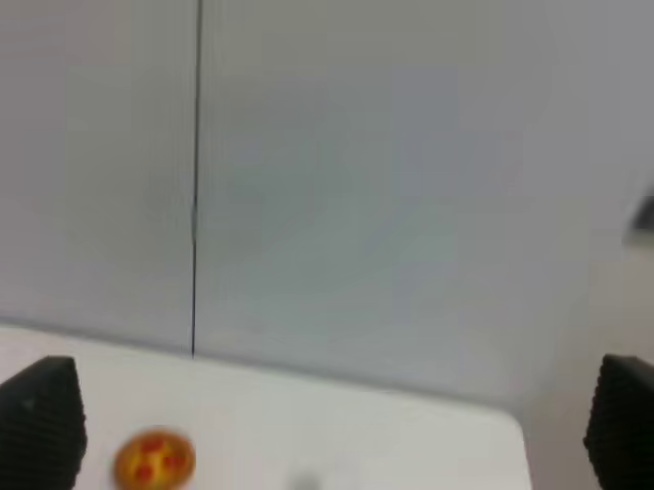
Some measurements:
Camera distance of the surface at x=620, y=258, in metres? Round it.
0.59 metres

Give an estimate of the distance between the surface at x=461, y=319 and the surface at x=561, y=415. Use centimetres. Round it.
19 centimetres

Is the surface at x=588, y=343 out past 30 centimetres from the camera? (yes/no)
Yes

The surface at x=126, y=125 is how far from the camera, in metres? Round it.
0.55 metres

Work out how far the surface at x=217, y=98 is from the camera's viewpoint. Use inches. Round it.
21 inches

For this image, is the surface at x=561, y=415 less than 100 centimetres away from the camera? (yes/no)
Yes

